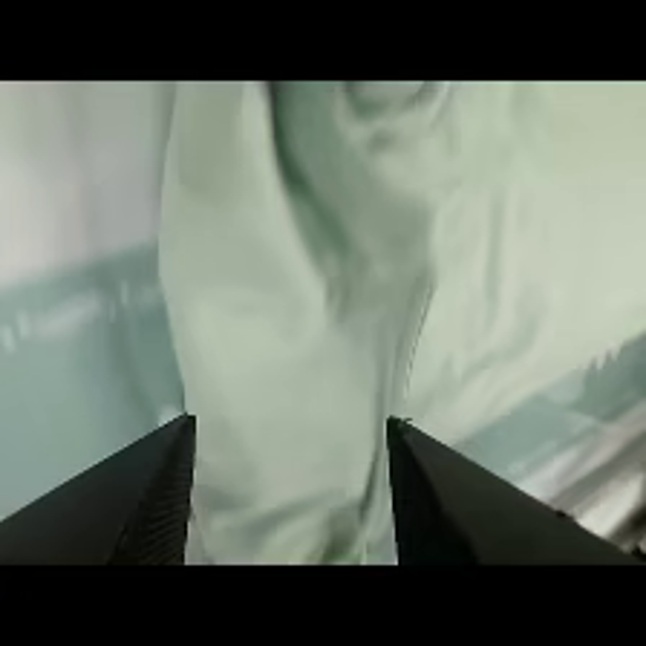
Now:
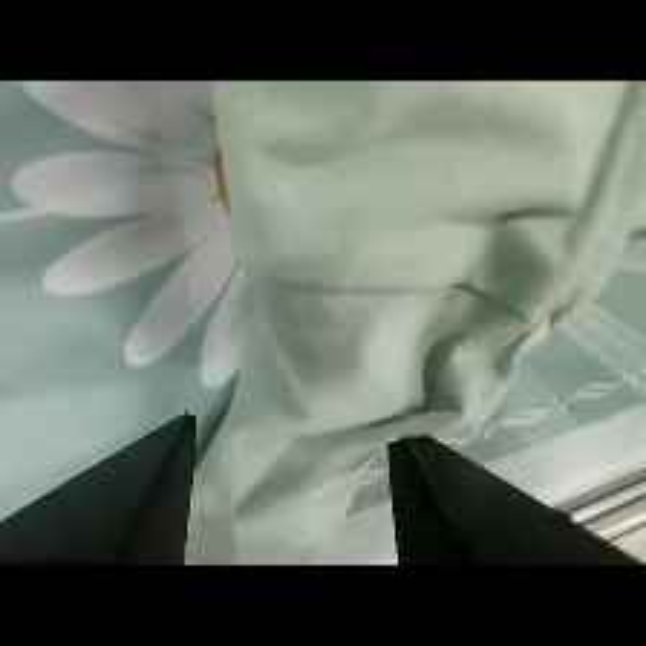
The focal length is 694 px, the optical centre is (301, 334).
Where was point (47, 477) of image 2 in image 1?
out of view
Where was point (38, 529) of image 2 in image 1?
on the gripper
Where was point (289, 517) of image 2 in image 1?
out of view
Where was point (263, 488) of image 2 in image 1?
out of view
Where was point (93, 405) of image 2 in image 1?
out of view
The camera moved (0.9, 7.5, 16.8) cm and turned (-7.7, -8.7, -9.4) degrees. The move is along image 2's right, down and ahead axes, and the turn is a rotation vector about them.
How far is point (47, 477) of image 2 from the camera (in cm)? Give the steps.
Match in image 1: out of view, so can't triangulate
Depth by eye: about 17.6 cm
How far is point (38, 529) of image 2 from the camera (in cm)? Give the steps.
Match in image 1: it moves with the camera, so can't triangulate
Depth by eye: about 7.2 cm
